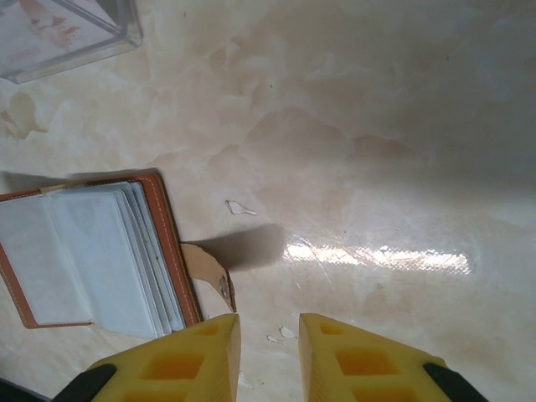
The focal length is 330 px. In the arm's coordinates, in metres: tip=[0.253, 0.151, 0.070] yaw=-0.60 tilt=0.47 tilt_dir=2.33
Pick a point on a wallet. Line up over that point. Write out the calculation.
Wallet: at (92, 253)
Spot straight below the gripper: (331, 240)
Offset right in the image ≈ -0.141 m
Offset up in the image ≈ -0.031 m
Image right, in the arm's axes = (cos(yaw), sin(yaw)) = (cos(-0.60), sin(-0.60)) = (0.825, -0.565)
Image up, in the arm's axes = (-sin(yaw), cos(yaw)) = (0.565, 0.825)
Move = offset right × image right + offset up × image up = -0.141 × (0.825, -0.565) + (-0.031) × (0.565, 0.825) = (-0.134, 0.054) m
Target = tip + move = (0.253, 0.151) + (-0.134, 0.054) = (0.119, 0.205) m
Length of the move = √((-0.134)² + 0.054²) = 0.144 m
Lined up to begin with (within 0.02 m)? 0.144 ≥ 0.02, so no
